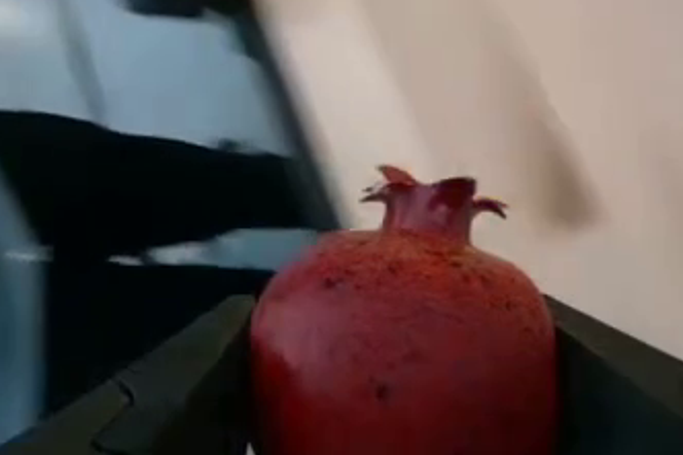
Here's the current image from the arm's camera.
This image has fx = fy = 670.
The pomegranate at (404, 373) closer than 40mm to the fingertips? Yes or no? yes
